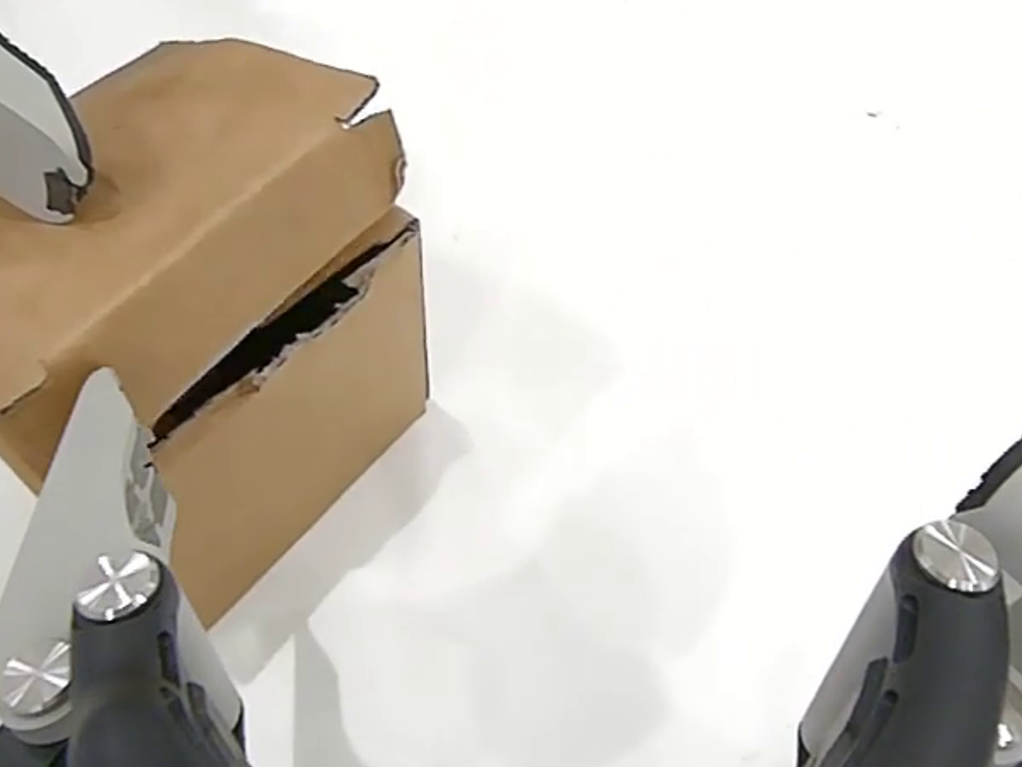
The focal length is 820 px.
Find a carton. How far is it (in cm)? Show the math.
Position in the image: (239, 261)
Opposite edges: (1, 453), (369, 116)
Size in the image = √((369 − 1)² + (453 − 116)²) = 499 px
Physical size ≈ 7.9 cm
Depth = focal length × physical size ÷ size in the image = 820 × 7.9 ÷ 499 = 13.0 cm
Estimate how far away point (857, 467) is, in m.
0.24
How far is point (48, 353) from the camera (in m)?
0.11
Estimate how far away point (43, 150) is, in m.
0.13
